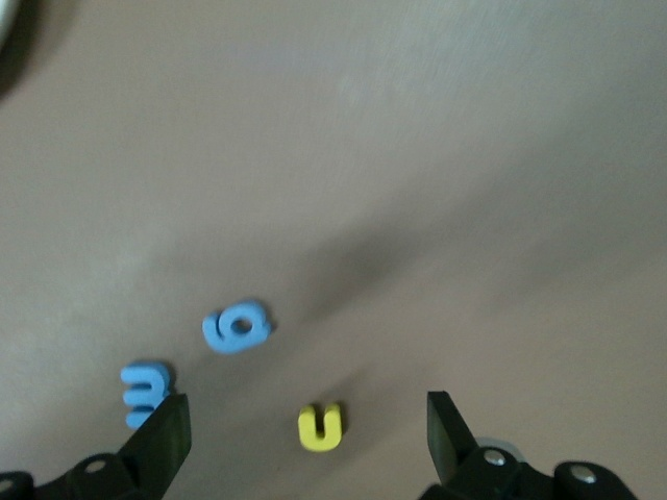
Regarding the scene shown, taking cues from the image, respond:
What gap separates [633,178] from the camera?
208mm

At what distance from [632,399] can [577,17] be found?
0.211 metres

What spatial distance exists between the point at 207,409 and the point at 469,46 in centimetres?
24.1

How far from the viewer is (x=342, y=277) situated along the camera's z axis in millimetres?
218

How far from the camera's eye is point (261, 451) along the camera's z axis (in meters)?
0.237

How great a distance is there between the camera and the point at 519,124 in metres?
0.204

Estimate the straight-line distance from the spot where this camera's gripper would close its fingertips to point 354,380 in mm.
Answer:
70

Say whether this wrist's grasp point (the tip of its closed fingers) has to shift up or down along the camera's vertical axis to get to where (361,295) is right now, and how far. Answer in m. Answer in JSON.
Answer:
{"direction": "up", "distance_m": 0.036}

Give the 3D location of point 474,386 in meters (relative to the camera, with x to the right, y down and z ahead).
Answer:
(0.080, 0.078, 0.230)

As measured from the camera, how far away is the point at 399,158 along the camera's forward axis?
0.207 metres

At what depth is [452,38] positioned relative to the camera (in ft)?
0.643

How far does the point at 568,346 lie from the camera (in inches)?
8.88

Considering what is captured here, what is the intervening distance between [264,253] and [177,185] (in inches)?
2.24

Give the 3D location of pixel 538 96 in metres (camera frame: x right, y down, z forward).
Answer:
(0.102, -0.078, 0.201)

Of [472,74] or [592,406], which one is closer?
[472,74]

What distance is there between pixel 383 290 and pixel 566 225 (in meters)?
0.103

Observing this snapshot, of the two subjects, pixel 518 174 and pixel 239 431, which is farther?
pixel 239 431

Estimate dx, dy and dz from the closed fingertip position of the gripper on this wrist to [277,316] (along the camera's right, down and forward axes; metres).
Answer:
(-0.021, -0.024, 0.058)

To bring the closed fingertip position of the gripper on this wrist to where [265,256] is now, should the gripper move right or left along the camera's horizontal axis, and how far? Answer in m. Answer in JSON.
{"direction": "left", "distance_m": 0.027}

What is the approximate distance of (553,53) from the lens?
19.7 cm

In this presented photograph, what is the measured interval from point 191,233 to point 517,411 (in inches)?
8.28

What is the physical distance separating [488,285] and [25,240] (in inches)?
9.87

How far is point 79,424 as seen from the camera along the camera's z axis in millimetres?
234

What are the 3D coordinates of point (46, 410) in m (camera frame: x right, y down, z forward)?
(-0.168, 0.093, 0.232)
